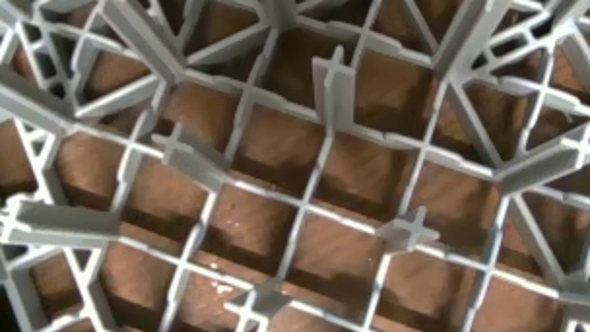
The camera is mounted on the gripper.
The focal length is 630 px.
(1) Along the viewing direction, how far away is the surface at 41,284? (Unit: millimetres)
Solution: The depth is 278 mm.
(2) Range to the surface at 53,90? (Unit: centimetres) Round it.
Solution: 28 cm, roughly.
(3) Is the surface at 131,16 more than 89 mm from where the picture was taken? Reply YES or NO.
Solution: YES.
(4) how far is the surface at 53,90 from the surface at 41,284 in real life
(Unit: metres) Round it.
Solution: 0.09 m or so.
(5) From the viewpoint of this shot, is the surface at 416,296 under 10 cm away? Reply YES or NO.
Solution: NO.
